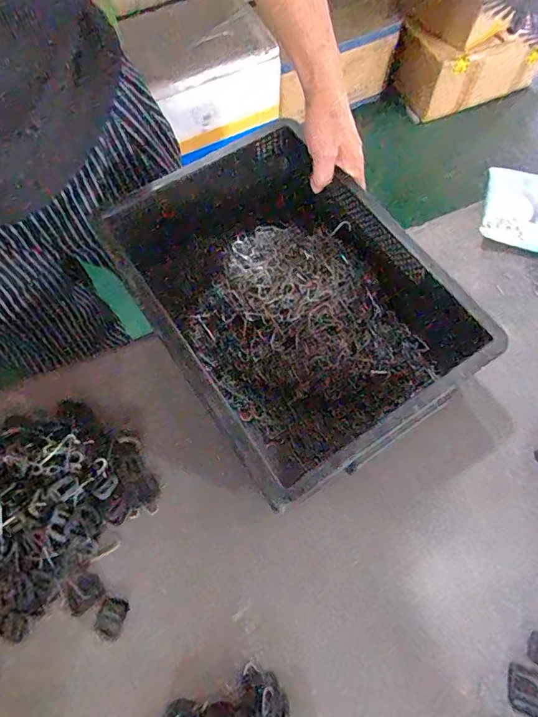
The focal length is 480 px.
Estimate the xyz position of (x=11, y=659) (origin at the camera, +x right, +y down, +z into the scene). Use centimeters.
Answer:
(-22.4, 26.2, 41.3)

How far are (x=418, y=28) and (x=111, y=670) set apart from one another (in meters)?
1.666

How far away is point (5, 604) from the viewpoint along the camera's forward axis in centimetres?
42.6

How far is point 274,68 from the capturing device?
4.055ft

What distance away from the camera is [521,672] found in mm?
407

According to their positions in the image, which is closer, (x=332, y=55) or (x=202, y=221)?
(x=332, y=55)

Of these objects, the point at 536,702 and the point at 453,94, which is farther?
the point at 453,94

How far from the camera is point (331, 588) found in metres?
0.451

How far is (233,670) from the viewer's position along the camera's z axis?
16.04 inches

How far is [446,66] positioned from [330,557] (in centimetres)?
148.3

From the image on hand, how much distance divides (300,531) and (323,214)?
1.068 feet

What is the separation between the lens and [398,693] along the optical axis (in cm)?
41.4

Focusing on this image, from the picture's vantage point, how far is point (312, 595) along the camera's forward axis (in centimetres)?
44.9

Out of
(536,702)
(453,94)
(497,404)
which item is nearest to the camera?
(536,702)

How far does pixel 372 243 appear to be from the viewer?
1.566ft

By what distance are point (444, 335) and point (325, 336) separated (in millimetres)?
110

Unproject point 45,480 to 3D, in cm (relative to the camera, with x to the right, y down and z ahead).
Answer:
(-21.4, 11.7, 45.5)

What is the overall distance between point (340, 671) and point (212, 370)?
305 mm

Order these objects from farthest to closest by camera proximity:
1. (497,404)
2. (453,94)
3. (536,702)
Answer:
(453,94), (497,404), (536,702)

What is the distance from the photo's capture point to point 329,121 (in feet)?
1.510

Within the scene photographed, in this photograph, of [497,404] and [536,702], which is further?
[497,404]

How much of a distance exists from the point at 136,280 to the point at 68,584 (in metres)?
0.305

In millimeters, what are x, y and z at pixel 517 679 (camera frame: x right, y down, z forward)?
(212, 274, 405)
